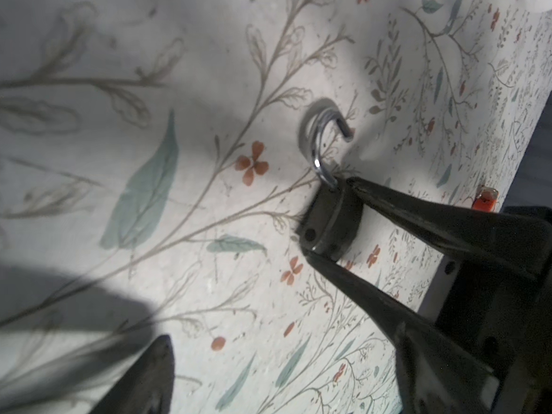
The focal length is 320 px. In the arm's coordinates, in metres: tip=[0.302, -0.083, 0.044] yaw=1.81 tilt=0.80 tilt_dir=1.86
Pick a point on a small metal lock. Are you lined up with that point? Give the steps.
Small metal lock: at (328, 227)
Going straight down, the gripper lands at: (218, 294)
Error right in the picture ≈ 0.051 m
Error up in the picture ≈ 0.006 m
Picture right, in the arm's axes = (cos(yaw), sin(yaw)) = (cos(1.81), sin(1.81)) = (-0.237, 0.972)
Picture up, in the arm's axes = (-sin(yaw), cos(yaw)) = (-0.972, -0.237)
Move = error right × picture right + error up × picture up = 0.051 × (-0.237, 0.972) + 0.006 × (-0.972, -0.237) = (-0.018, 0.048) m
Goal = tip + move = (0.302, -0.083) + (-0.018, 0.048) = (0.284, -0.035) m
Length of the move = √((-0.018)² + 0.048²) = 0.051 m
Lined up (within 0.02 m)? 0.051 ≥ 0.02, so no
